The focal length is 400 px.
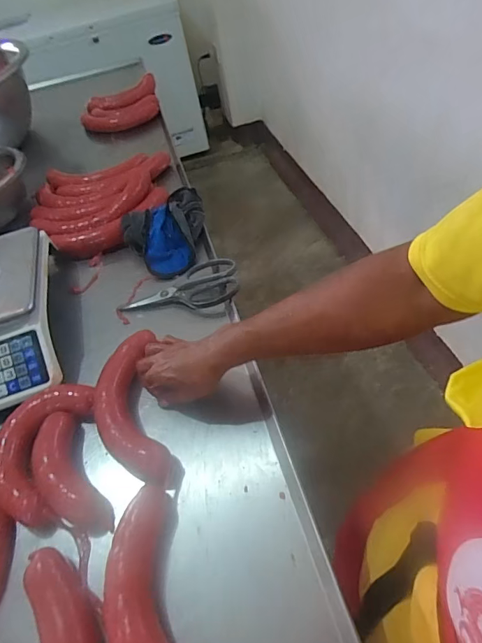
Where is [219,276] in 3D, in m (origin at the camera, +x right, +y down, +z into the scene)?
(-0.035, -0.073, 0.659)

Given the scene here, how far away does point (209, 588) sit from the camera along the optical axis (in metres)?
0.405

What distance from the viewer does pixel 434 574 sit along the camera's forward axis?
327 millimetres

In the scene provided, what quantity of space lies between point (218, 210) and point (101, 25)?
3.334 ft

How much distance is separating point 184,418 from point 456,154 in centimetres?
93.2

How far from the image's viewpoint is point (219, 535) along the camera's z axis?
0.433 m

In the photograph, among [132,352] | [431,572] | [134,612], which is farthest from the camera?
[132,352]

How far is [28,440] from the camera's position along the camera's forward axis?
19.75 inches

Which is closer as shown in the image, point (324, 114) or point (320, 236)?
point (324, 114)

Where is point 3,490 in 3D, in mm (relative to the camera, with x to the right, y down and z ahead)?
(-276, 197, 470)

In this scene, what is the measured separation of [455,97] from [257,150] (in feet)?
6.166

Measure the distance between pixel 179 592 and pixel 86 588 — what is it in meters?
0.098

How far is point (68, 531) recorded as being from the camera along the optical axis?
450 millimetres

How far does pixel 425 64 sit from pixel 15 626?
1.148 meters

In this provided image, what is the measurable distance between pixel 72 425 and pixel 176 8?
2.172 metres

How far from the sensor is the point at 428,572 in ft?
1.093

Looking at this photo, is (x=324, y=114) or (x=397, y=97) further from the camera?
(x=324, y=114)

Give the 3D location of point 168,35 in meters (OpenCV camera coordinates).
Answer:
(-0.365, -1.445, 2.043)

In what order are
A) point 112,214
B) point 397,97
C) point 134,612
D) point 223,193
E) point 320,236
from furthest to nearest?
point 223,193 → point 320,236 → point 397,97 → point 112,214 → point 134,612

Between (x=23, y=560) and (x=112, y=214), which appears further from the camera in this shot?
(x=112, y=214)

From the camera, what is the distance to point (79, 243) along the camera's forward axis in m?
0.784

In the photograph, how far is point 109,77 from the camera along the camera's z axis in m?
1.583

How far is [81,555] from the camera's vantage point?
1.426 ft
